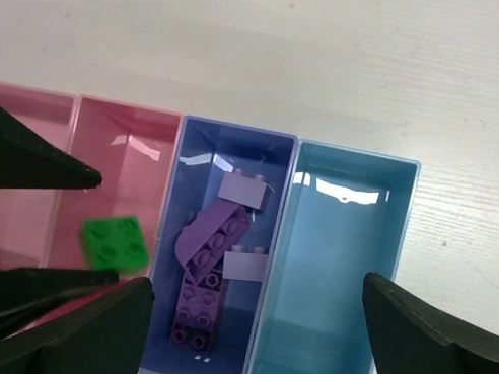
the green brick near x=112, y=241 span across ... 33 mm
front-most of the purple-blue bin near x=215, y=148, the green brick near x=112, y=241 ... the green brick
